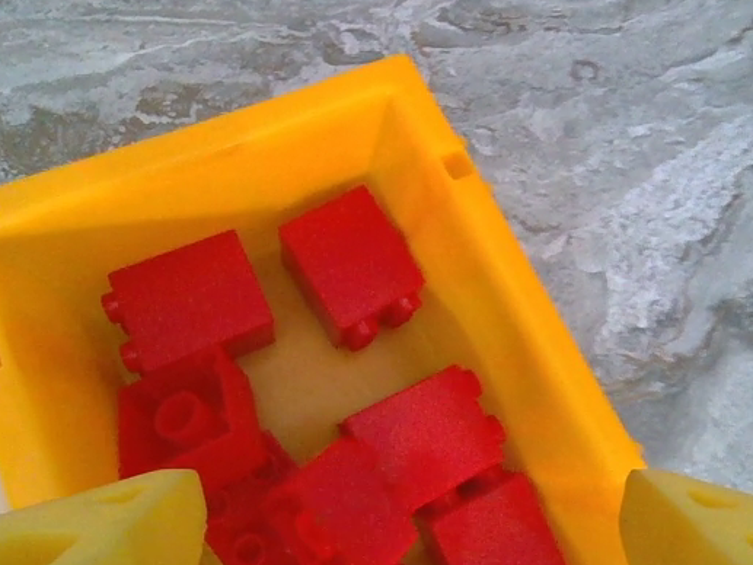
- Whether the orange bin seen at x=529, y=332 is to the gripper's right. Answer yes or no.
= yes
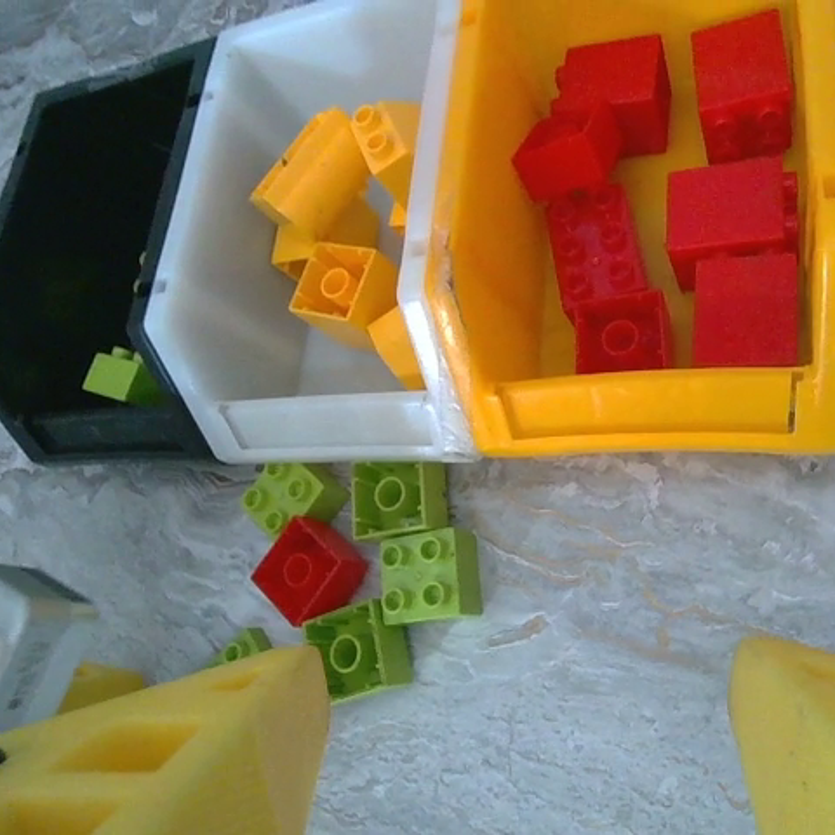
- Whether the white bin seen at x=336, y=428 is to the gripper's right. Answer yes or no.
= no
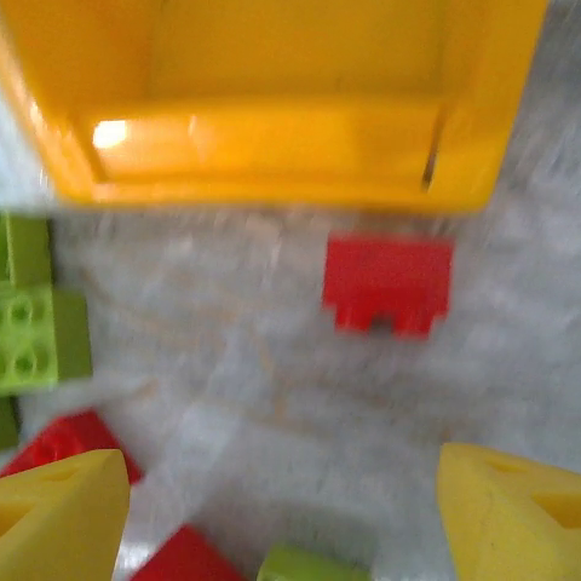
- Whether the green bricks seen at x=10, y=328 is to the gripper's right. Answer yes or no.
= no
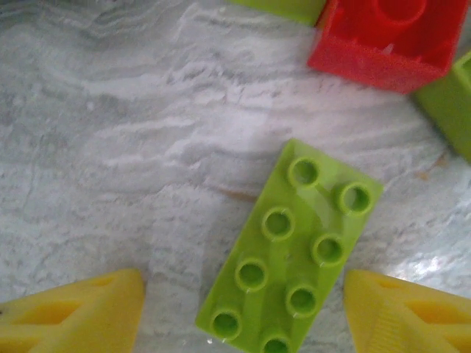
- Whether the red brick seen at x=386, y=37 is to the gripper's right. Answer yes or no.
= yes
